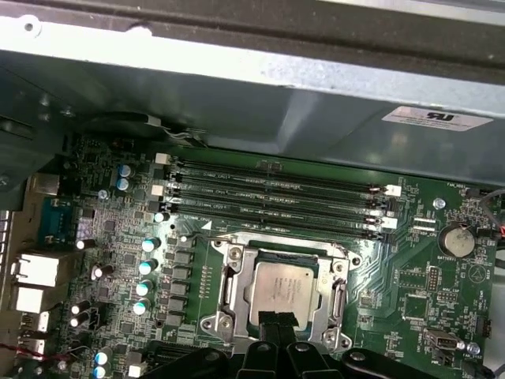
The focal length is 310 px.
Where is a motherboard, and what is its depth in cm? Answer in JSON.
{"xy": [195, 240], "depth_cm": 21.1}
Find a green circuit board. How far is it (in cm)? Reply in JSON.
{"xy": [409, 287], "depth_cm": 21.2}
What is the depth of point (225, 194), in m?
0.211
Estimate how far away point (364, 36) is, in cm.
6.3
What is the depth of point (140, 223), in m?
0.212
